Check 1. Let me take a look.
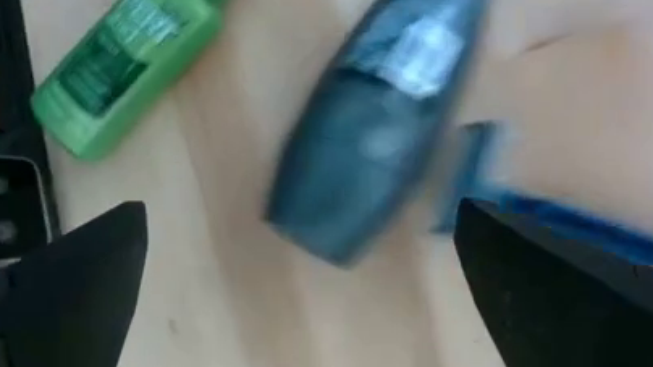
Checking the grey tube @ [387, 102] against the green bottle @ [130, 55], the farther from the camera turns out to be the green bottle.
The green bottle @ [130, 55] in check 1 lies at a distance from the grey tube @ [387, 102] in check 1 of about 0.096 m.
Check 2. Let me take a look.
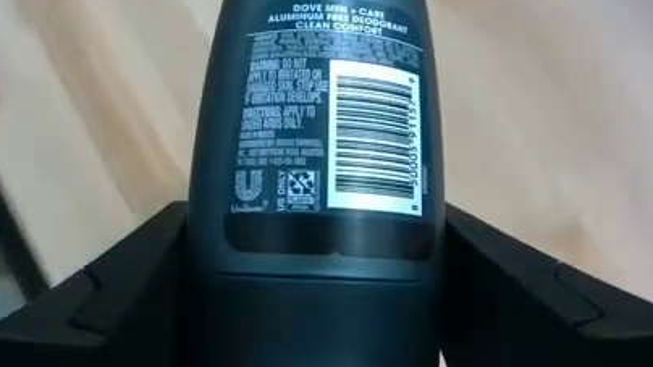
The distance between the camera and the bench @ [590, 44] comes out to 0.202 m.
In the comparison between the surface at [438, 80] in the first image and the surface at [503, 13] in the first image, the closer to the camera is the surface at [438, 80] in the first image.
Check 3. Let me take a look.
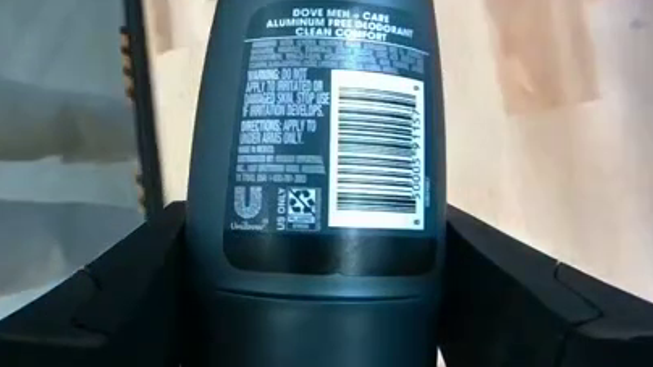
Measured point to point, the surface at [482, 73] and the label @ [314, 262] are 0.239 m apart.
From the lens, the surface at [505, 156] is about 0.284 m away.
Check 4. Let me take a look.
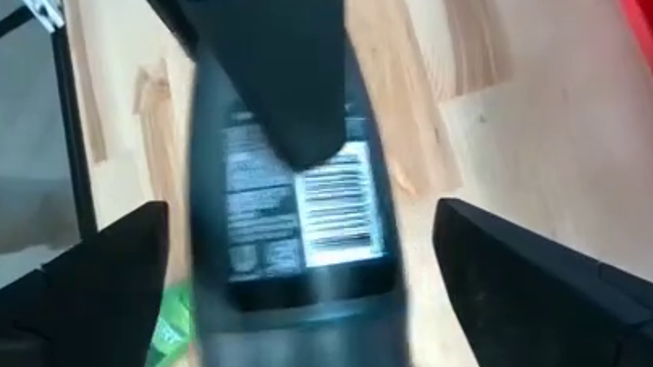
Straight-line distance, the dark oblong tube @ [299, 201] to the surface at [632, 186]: 0.222 m.
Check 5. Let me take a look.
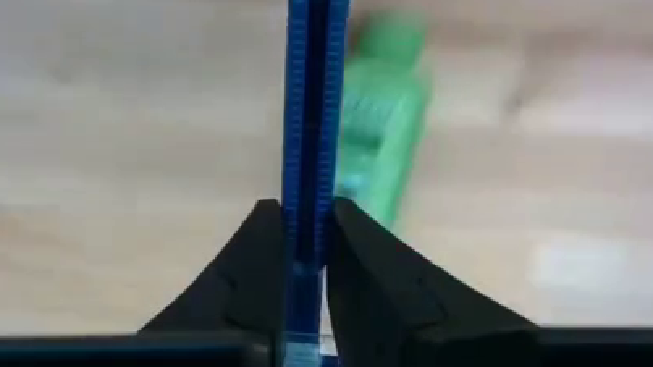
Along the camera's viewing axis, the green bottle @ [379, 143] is 0.180 m out.
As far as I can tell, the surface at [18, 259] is 0.193 m from the camera.
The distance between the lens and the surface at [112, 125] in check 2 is 0.244 m.
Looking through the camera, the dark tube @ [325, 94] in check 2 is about 0.076 m away.
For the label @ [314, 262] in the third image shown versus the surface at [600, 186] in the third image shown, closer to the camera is the label @ [314, 262] in the third image shown.
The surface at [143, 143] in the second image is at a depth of 0.242 m.
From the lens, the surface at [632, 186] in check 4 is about 0.262 m away.
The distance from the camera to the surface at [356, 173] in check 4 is 0.097 m.
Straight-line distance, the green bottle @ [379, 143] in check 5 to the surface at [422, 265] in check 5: 0.106 m.
